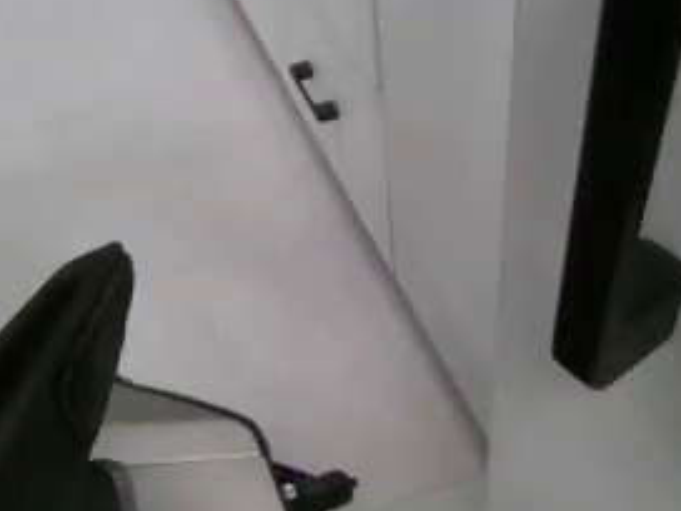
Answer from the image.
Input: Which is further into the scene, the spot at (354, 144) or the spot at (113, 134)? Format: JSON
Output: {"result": "spot at (113, 134)"}
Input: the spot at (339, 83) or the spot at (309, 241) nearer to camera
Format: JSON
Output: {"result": "spot at (339, 83)"}
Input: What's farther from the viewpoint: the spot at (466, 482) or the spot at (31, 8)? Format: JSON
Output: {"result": "spot at (31, 8)"}
